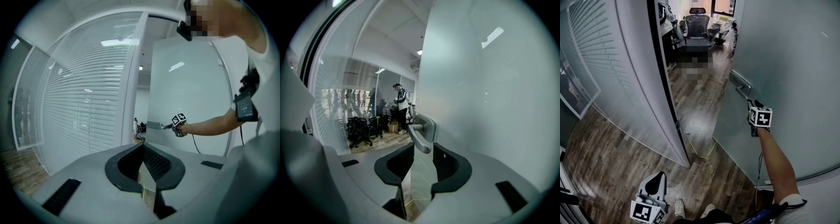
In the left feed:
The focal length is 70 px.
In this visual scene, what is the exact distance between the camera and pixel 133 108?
343 millimetres

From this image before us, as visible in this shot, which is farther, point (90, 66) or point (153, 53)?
point (153, 53)

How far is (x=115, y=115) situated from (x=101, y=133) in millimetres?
142

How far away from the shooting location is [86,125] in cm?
34.3

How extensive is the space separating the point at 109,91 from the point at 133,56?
0.265m

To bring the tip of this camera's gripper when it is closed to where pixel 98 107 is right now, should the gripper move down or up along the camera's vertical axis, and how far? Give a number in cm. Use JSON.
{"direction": "up", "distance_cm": 7.2}

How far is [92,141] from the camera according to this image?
1.123 ft

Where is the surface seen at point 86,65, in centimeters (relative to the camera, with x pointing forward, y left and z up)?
(34.3, 39.1, 33.4)

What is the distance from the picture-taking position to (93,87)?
342mm

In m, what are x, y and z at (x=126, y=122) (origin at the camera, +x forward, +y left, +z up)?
(0.330, 0.073, -0.057)

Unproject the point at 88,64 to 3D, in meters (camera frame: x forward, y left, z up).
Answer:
(0.343, 0.373, 0.332)

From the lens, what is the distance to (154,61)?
0.874 m

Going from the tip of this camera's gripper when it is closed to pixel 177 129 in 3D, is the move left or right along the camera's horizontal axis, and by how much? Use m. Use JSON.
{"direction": "right", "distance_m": 0.257}

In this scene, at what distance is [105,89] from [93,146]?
0.366 metres

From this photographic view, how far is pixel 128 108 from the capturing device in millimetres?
331

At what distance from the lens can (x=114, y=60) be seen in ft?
1.118

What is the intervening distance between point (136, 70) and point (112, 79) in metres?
0.147

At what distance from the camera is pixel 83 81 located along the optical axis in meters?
0.343

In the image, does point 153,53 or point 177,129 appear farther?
point 153,53

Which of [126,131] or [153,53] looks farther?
[153,53]

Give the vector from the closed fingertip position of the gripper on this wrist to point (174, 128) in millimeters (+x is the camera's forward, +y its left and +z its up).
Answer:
(335, -239, -70)

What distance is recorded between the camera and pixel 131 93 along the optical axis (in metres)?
0.335

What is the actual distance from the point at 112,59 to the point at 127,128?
435mm

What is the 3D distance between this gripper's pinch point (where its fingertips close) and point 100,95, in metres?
0.365

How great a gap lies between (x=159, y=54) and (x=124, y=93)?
3.287 feet
